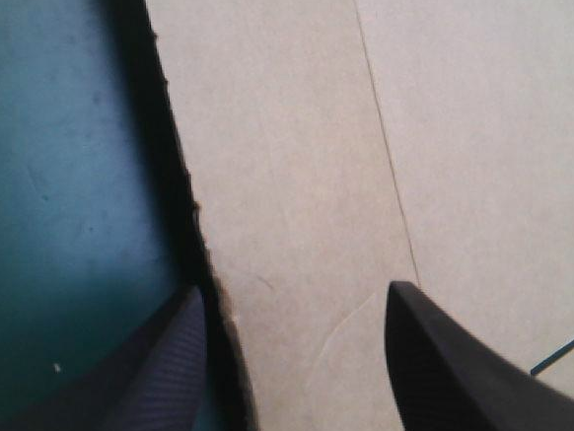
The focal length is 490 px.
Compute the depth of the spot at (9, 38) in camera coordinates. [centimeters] 13.5
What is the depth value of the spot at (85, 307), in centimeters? 14.4
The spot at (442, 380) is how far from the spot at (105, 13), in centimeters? 13.7
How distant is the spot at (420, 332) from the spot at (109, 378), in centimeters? 5.5
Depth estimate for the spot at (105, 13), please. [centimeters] 14.8
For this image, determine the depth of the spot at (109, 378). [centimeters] 7.9
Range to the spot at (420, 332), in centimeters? 9.4
